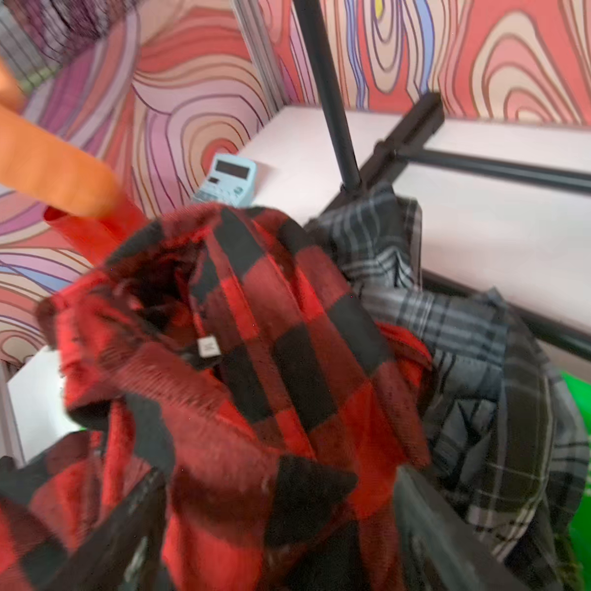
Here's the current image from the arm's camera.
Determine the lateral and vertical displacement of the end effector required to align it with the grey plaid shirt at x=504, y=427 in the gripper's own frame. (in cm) right: 9.1, down: 2.5
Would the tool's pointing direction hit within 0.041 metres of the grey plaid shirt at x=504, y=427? no
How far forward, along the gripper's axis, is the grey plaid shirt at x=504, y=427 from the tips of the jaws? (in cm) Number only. 4.4
